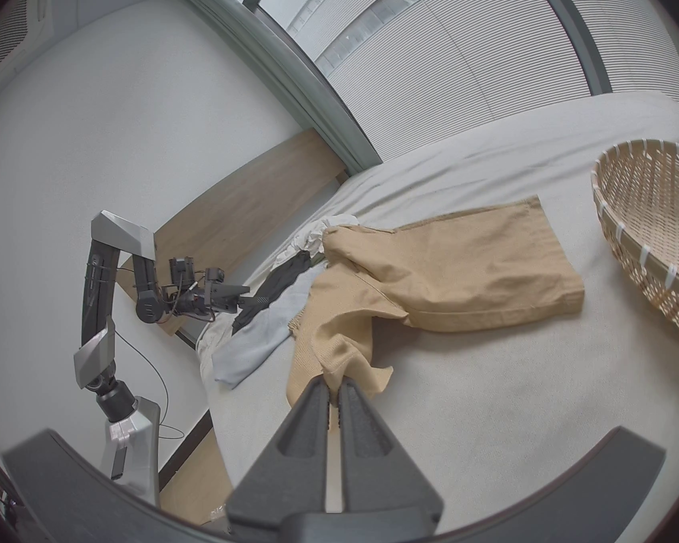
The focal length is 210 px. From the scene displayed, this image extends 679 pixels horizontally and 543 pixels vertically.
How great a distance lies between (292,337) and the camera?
1.393ft

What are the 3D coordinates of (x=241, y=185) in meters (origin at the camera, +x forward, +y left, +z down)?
(0.994, 0.520, -0.460)

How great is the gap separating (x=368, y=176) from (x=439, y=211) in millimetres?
821

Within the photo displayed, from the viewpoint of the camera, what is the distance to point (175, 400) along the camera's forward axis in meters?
0.80

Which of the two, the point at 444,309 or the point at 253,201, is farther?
the point at 253,201

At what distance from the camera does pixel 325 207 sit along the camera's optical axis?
115.6 cm

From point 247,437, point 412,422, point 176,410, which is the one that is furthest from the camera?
point 176,410

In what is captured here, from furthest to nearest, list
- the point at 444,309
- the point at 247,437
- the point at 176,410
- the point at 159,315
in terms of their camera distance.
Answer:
1. the point at 176,410
2. the point at 159,315
3. the point at 247,437
4. the point at 444,309

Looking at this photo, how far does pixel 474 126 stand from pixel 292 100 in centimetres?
115.4

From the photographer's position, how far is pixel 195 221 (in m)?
0.85

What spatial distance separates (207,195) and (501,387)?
1201 mm

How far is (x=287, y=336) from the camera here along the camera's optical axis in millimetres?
430

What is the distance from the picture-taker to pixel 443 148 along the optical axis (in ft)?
2.54

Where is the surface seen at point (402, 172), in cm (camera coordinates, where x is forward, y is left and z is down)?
(81.6, -27.0, -42.2)

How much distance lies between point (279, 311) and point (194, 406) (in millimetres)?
982

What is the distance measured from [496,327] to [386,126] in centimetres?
136.4

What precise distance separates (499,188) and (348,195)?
2.640ft

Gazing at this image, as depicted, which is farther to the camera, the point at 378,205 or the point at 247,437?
the point at 378,205

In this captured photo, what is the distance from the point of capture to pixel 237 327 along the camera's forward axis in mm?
545

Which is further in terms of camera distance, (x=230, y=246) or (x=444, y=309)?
(x=230, y=246)

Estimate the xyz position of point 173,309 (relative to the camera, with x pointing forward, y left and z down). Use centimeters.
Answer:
(36.1, 35.2, 8.2)

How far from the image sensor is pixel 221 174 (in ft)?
3.21

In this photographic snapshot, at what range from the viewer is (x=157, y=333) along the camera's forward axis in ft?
2.60
